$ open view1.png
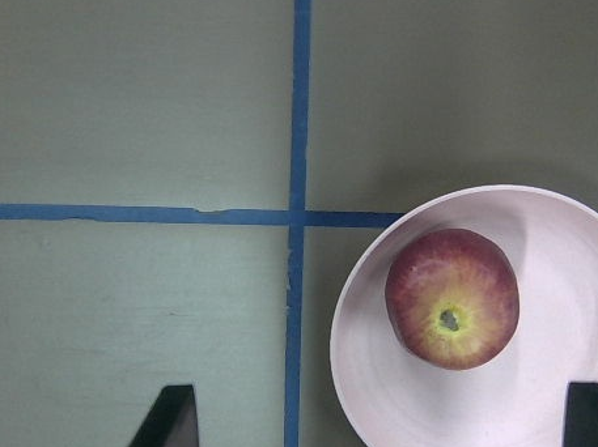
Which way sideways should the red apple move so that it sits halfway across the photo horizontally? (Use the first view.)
left

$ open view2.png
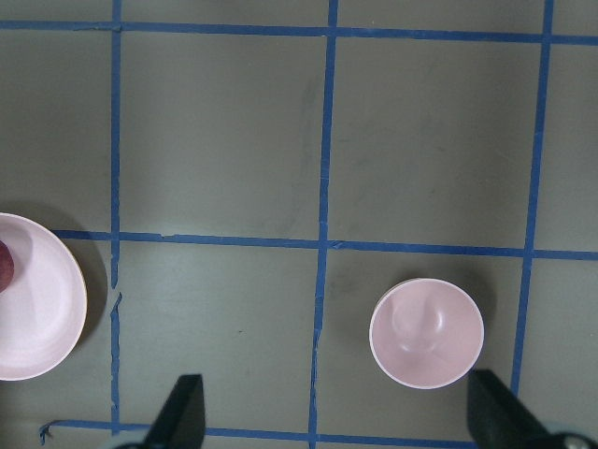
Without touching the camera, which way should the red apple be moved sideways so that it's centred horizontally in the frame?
right

